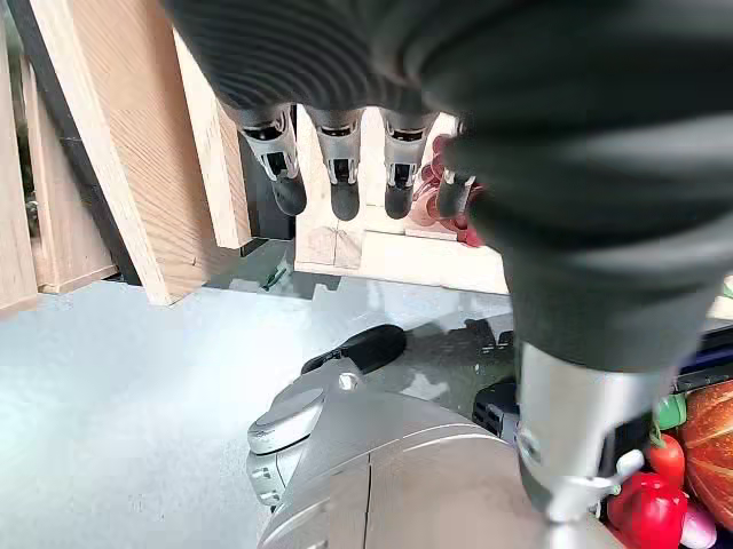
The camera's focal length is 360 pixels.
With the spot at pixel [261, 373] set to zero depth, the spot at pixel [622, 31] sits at -0.659 m.
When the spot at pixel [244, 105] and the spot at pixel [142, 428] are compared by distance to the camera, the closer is the spot at pixel [244, 105].
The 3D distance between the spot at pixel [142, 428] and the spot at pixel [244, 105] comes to 0.759 m.
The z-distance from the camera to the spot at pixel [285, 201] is 0.167 m.
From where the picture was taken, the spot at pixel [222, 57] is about 0.066 m away.
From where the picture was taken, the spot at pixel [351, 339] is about 0.611 m away.
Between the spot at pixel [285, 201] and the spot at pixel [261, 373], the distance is 0.591 m.
